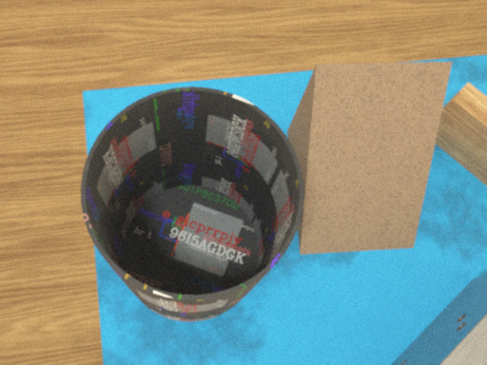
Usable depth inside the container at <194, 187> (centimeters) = 16.6cm
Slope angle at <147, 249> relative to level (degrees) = 0°
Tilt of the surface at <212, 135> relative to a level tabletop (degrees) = 90°
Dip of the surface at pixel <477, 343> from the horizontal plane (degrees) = 0°
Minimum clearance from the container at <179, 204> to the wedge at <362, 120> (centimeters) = 3.2cm
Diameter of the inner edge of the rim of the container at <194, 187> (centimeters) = 10.6cm
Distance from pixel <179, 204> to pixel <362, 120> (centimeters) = 15.6cm
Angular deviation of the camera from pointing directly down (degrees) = 18°
